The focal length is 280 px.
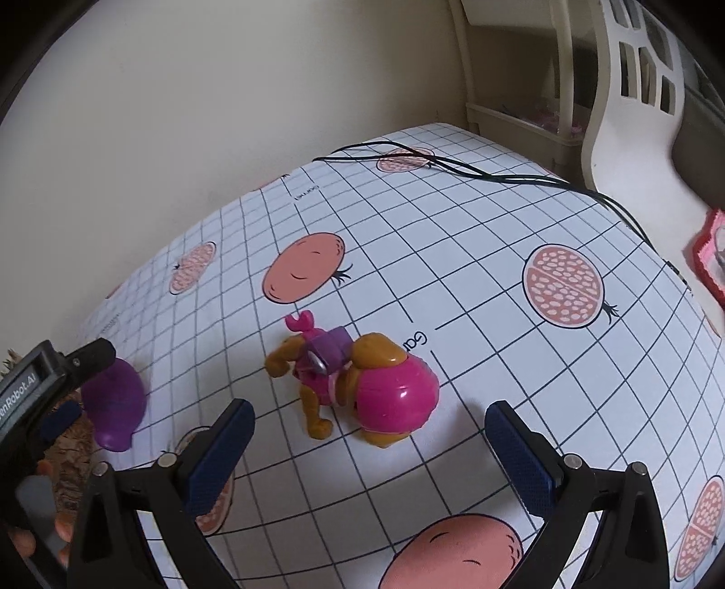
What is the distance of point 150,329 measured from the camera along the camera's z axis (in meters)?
0.216

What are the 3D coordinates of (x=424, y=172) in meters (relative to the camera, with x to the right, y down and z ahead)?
(0.060, -0.142, 0.251)

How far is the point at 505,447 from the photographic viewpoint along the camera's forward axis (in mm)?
86

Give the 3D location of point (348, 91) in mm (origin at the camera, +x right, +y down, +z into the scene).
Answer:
(-24, -328, 316)

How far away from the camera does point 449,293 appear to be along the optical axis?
16.5 centimetres

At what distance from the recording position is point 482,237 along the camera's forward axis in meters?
0.185

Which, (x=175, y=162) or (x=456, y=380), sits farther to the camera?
(x=175, y=162)

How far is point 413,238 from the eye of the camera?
198 mm

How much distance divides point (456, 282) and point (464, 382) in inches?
2.58

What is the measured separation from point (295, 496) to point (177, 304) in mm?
208

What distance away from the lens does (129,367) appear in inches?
5.98

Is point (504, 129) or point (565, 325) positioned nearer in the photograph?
point (565, 325)

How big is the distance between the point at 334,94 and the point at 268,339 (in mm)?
362

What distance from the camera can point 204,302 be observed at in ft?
0.700

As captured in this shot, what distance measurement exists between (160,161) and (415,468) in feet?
1.400

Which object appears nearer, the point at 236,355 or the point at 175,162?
the point at 236,355

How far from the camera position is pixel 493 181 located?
0.730 feet

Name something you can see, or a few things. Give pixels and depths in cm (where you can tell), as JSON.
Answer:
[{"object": "white chair", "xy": [634, 104]}, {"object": "purple toy", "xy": [115, 410]}, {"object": "pink helmet", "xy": [362, 390], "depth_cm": 10.6}]
